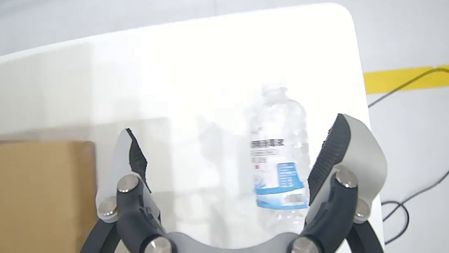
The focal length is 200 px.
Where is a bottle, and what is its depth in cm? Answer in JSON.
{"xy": [279, 135], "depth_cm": 20.7}
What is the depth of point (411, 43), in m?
0.815
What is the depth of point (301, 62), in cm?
27.1
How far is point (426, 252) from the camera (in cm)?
71.5
